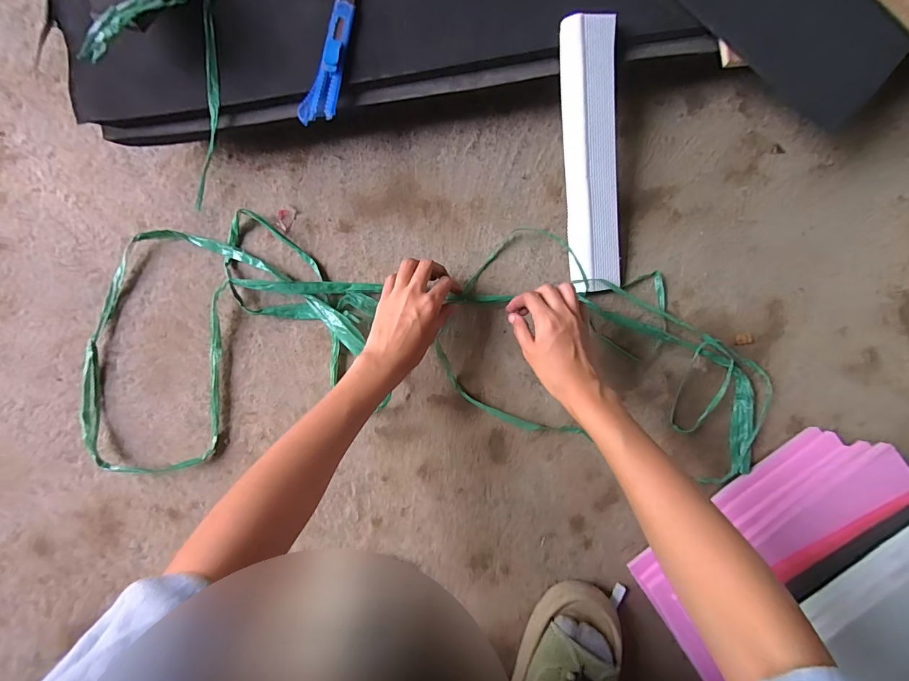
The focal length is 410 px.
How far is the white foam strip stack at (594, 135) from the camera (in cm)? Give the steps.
Endpoints: (587, 13), (592, 291)
Physical size ≈ 31.4 cm
Size in the image = √((592 - 587)² + (291 - 13)²) = 278 px
Distance from the camera = focal length × physical size / size in the image = 410 × 31.4 / 278 = 46.3 cm
